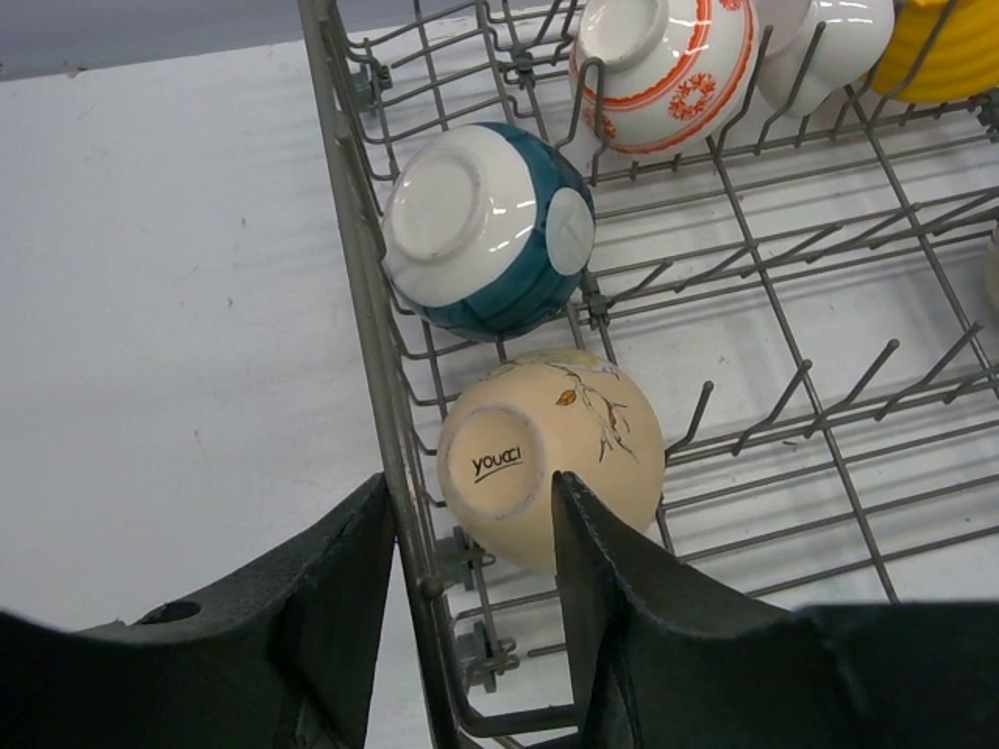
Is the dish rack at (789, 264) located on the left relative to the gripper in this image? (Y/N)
N

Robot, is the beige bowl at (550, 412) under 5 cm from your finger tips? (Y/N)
N

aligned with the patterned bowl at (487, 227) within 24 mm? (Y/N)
N

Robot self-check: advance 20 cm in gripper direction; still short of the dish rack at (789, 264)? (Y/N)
Y

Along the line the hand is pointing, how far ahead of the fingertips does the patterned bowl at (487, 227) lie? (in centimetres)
18.2

